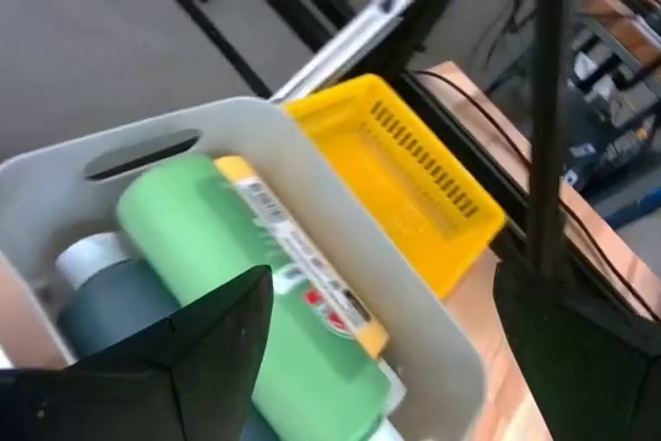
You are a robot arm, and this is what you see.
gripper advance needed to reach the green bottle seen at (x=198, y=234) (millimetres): 50
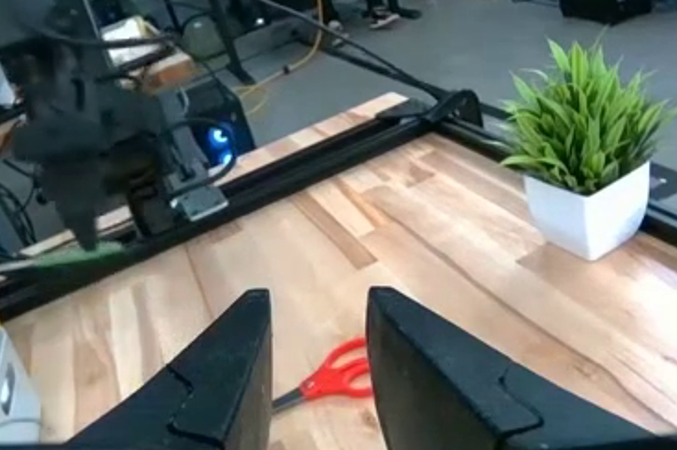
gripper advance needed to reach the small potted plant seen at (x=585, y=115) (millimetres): 338
